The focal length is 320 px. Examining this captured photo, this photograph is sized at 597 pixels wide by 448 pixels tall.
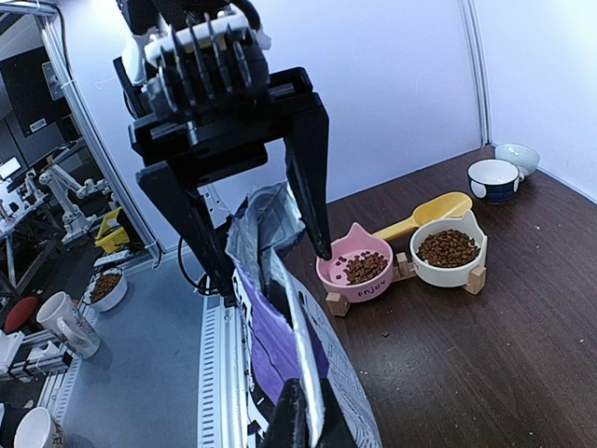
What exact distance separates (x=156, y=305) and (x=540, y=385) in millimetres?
724

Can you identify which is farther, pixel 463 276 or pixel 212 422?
pixel 463 276

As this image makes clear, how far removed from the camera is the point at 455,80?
2.460 feet

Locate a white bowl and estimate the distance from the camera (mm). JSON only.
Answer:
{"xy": [448, 247], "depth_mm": 479}

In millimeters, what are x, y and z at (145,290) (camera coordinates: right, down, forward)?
(-393, 171, 709)

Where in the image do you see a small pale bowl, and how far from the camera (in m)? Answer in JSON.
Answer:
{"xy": [518, 153], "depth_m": 0.567}

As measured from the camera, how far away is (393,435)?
0.302 metres

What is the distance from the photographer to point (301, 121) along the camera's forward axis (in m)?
0.155

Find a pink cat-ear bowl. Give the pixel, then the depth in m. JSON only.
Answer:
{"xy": [358, 269], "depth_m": 0.520}

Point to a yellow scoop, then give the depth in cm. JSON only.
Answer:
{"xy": [428, 213], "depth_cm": 56.0}

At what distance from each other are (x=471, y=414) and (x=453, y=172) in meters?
0.595

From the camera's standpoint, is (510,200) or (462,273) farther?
(510,200)

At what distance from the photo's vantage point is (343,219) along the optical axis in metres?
0.708

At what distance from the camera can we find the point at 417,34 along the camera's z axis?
26.47 inches

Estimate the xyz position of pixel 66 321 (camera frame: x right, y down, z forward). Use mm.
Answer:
(-480, 203, 497)

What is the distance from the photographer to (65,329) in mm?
472

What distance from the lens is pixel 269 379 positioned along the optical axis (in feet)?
0.393

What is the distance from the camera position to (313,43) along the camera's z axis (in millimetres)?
647

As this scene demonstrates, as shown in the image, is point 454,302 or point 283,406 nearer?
point 283,406

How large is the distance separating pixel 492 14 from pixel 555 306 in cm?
69.4

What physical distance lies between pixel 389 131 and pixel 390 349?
0.573 meters
